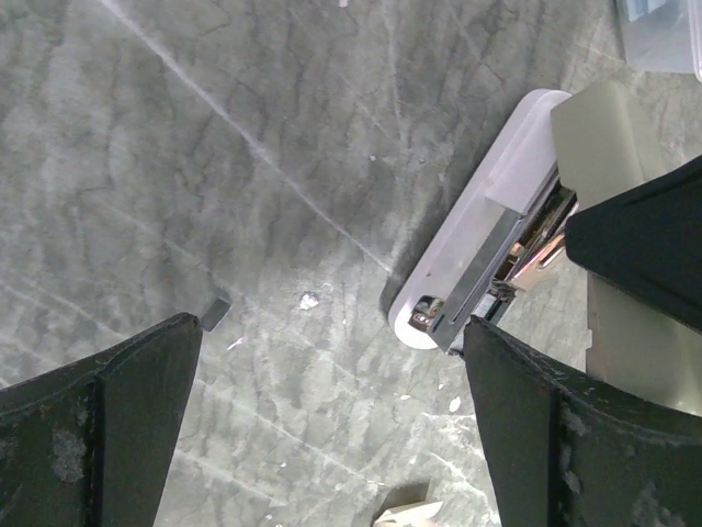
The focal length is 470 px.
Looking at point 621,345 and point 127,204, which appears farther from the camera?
point 127,204

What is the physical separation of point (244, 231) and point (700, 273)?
0.398 feet

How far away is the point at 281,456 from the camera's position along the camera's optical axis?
7.68 inches

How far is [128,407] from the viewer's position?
0.332 ft

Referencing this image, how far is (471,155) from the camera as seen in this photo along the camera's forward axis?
173 millimetres

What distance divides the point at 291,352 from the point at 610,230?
0.376 feet

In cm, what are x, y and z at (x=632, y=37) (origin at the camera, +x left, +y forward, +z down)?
(-10.3, 17.3, -8.3)

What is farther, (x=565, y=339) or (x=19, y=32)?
(x=565, y=339)

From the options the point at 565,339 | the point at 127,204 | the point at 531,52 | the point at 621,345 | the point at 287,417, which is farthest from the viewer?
the point at 565,339

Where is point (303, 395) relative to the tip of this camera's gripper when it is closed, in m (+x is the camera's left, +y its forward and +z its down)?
(0.012, 0.038, 0.034)

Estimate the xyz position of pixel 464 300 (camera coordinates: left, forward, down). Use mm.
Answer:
(-41, 170, 13)

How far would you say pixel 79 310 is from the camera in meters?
0.145

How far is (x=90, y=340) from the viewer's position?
0.150 m

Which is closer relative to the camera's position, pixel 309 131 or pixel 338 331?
pixel 309 131

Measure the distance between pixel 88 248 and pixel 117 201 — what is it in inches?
0.67

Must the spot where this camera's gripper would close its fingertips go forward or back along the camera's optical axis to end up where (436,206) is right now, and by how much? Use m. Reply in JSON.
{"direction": "forward", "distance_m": 0.027}

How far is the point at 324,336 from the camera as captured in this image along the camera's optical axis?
0.592 feet

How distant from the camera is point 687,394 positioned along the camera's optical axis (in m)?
0.101

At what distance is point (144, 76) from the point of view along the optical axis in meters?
0.128

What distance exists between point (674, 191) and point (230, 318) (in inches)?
5.23

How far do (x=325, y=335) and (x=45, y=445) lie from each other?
114 mm

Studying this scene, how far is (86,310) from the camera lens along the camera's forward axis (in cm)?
14.6

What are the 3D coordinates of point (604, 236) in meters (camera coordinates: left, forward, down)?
(-0.061, 0.113, -0.006)

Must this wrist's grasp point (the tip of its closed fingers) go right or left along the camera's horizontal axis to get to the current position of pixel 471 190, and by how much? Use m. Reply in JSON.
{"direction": "right", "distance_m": 0.051}

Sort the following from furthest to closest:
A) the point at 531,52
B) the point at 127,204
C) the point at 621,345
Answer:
the point at 531,52, the point at 127,204, the point at 621,345

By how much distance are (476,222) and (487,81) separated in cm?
4.9

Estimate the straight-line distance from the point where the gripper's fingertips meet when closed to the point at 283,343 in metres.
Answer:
0.034
